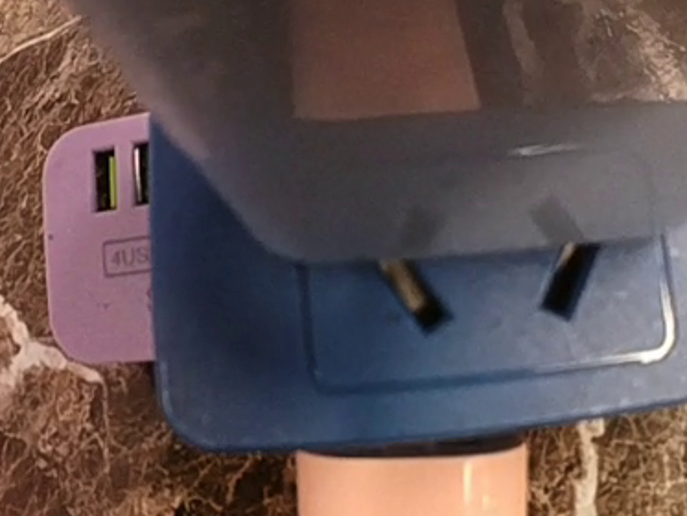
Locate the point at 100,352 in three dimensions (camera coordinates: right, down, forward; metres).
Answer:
(-0.047, 0.018, 0.115)

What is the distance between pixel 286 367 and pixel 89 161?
0.263ft

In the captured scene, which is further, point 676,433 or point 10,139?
point 10,139

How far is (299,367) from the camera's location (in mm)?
62

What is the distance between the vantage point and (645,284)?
0.061m

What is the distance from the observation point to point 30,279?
0.162 metres

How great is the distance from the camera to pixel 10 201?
0.573ft

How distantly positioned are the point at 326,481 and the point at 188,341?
0.024 m

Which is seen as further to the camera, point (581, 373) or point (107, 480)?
point (107, 480)

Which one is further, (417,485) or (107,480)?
(107,480)

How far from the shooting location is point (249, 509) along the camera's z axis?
0.423 ft

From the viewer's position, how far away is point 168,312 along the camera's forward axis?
65 millimetres

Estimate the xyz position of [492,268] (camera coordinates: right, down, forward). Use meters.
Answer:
(0.015, 0.001, 0.062)

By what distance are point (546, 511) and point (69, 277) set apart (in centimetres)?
10.8

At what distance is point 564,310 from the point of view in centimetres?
6.1

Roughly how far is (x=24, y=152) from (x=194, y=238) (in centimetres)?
14.8

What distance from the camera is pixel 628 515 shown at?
11.6 centimetres

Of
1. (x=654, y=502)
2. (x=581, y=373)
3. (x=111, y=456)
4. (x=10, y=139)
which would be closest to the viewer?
(x=581, y=373)

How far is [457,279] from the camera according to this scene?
6.2 centimetres

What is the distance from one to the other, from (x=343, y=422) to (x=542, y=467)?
0.081 meters

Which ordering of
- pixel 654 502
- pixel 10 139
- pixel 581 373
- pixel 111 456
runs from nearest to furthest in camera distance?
1. pixel 581 373
2. pixel 654 502
3. pixel 111 456
4. pixel 10 139

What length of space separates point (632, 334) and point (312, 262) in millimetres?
34

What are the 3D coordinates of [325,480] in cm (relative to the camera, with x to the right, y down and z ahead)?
(-0.2, 2.6, 7.3)
